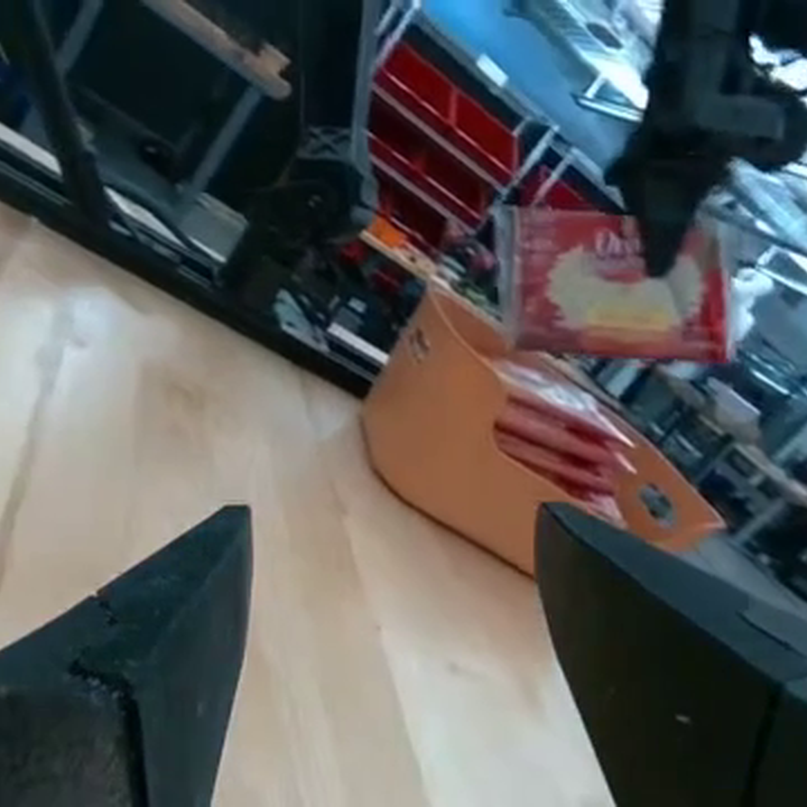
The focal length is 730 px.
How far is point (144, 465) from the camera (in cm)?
35.8
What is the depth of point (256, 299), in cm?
59.8
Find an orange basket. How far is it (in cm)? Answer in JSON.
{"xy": [436, 402], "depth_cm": 49.3}
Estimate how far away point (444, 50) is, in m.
3.850
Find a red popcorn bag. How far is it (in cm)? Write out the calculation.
Pixel: (583, 303)
Edge pixels: (506, 277), (730, 294)
Size in the image = √((730 - 506)² + (294 - 277)²) = 225 px
Physical size ≈ 15.2 cm
Distance from the camera = focal length · physical size / size in the image = 730 · 15.2 / 225 = 49.3 cm
